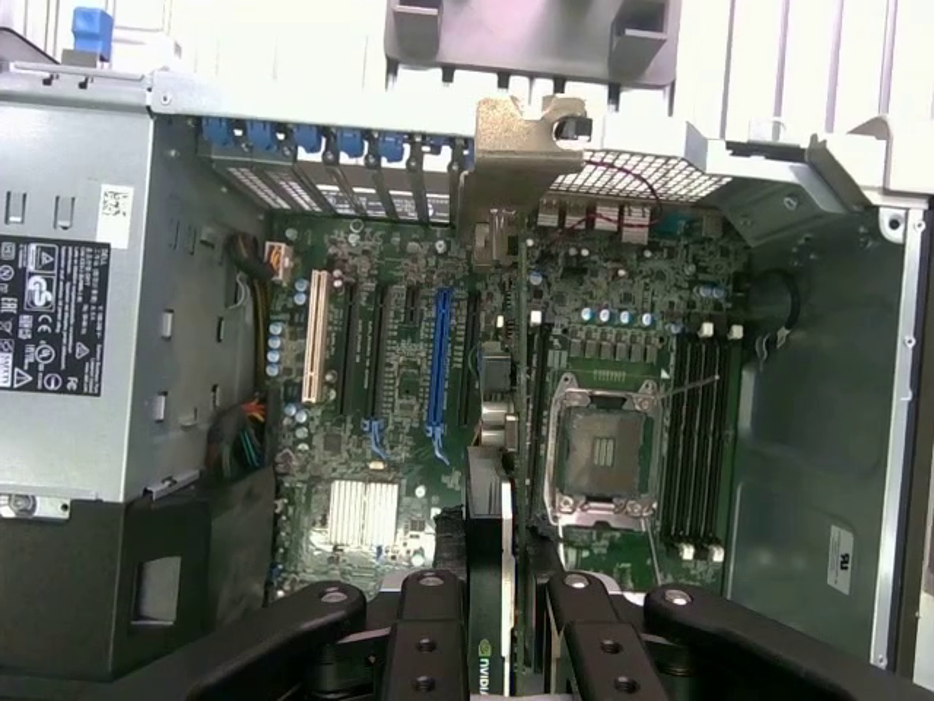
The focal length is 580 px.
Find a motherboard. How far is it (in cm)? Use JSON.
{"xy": [585, 358], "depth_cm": 38.9}
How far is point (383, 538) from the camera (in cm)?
38.0
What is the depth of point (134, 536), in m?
0.241
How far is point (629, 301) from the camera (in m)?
0.389
